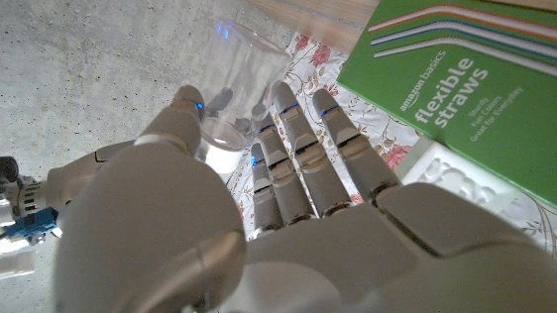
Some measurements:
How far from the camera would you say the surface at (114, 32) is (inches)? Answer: 21.1 in
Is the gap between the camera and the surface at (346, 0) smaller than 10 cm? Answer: no
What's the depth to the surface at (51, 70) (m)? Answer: 0.500 m
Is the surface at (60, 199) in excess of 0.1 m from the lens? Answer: yes
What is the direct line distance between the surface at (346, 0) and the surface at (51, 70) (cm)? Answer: 66.4 cm
